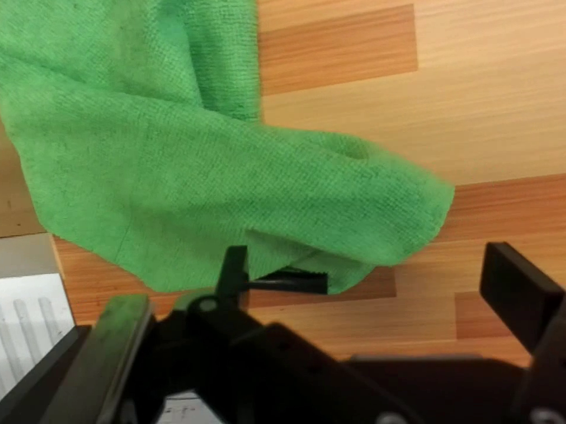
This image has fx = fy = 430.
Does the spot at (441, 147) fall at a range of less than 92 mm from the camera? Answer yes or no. No
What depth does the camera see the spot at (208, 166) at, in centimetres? About 21.9 cm.
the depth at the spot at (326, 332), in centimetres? 27.4 cm.
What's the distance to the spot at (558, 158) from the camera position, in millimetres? Close to 223 mm.
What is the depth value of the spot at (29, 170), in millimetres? About 261 mm.
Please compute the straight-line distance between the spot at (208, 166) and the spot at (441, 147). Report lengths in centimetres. Roughly 12.4 cm.
